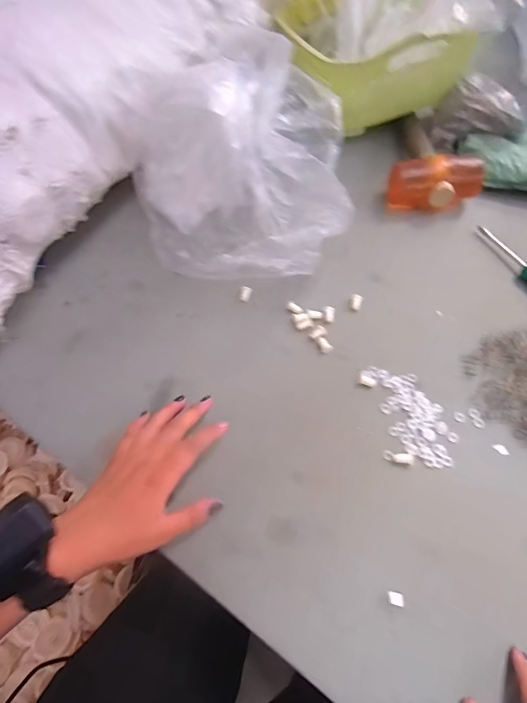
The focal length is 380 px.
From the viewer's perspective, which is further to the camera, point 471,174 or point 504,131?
point 504,131

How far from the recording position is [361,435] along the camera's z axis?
0.363 m

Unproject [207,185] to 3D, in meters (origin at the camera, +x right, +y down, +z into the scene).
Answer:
(-0.066, -0.196, 0.442)

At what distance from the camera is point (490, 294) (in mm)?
436

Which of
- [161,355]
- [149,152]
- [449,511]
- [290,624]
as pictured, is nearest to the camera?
[290,624]

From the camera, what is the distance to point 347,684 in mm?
276

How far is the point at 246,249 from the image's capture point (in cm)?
39.2

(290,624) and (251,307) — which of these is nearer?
(290,624)

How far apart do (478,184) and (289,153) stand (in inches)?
10.00

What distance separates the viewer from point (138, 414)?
1.219 ft

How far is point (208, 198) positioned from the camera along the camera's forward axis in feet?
1.509

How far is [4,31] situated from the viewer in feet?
1.088

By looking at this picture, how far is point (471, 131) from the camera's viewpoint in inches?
21.13

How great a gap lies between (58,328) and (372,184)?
0.436m

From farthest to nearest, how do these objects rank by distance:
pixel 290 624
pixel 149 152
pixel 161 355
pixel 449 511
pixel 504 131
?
pixel 504 131 > pixel 149 152 > pixel 161 355 > pixel 449 511 > pixel 290 624

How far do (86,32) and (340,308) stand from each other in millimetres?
377

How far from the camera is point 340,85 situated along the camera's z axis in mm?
483

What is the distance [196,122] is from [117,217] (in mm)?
155

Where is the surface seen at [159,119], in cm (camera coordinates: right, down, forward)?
(-11.4, -25.4, 41.1)

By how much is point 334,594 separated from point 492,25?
59.5 centimetres

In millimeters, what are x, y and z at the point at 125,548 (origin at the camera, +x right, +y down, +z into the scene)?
(-105, 150, 286)

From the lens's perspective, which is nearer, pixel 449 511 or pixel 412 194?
pixel 449 511

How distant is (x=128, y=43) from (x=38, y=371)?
1.183ft
